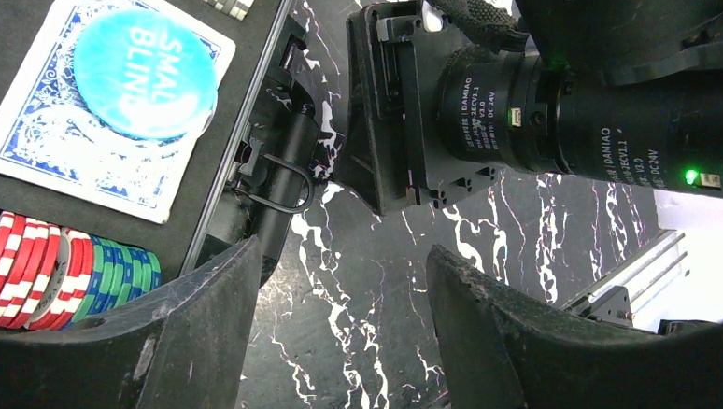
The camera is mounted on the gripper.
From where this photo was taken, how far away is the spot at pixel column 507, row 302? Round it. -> The spot at pixel column 507, row 302 appears at a camera distance of 9 cm.
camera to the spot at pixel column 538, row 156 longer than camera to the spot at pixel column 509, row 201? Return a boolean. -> false
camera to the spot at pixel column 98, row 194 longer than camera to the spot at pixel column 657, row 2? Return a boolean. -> true
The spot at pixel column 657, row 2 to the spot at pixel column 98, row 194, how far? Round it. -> The distance of the spot at pixel column 657, row 2 from the spot at pixel column 98, row 194 is about 18 cm.
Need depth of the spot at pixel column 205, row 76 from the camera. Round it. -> In camera coordinates, the spot at pixel column 205, row 76 has a depth of 16 cm.
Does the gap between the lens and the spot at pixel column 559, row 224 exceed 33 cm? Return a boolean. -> true
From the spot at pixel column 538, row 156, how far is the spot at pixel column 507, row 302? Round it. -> distance from the spot at pixel column 538, row 156 to the spot at pixel column 507, row 302 is roughly 9 cm
